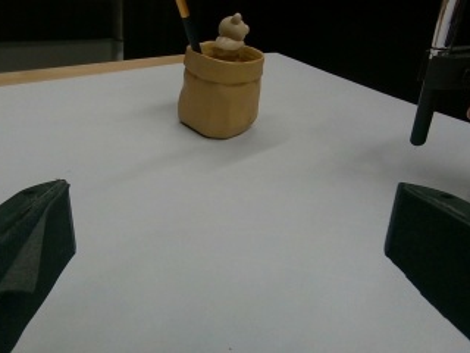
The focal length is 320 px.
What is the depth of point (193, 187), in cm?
25.3
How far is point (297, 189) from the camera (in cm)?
27.1
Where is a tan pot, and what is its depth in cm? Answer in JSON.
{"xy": [219, 94], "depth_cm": 29.0}
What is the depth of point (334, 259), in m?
0.210
